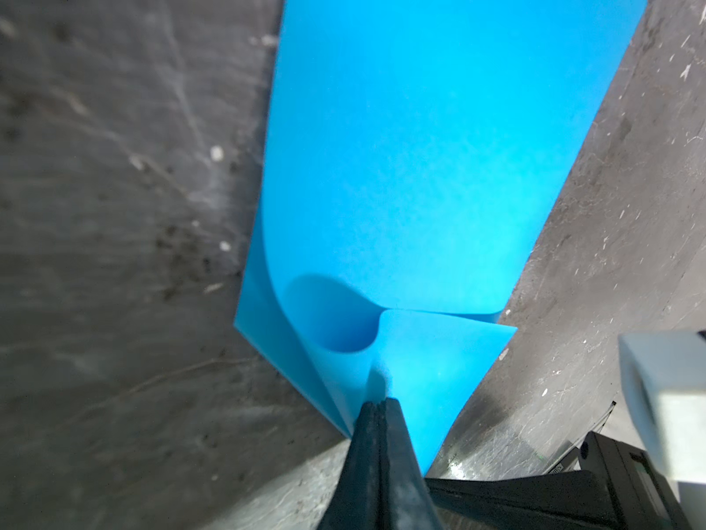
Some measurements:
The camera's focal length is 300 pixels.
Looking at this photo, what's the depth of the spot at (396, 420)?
about 8.6 centimetres
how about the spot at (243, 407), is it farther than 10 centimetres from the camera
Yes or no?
no
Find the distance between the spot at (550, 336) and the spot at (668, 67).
about 14.0 centimetres
